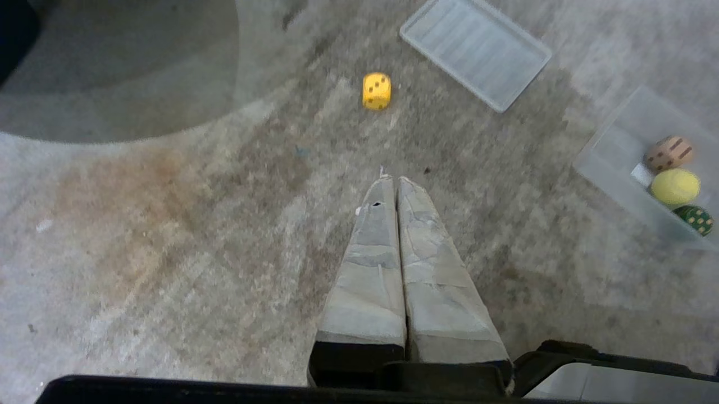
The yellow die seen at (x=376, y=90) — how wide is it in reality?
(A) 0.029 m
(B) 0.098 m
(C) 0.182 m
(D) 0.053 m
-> D
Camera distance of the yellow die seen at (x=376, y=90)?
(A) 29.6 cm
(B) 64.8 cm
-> B
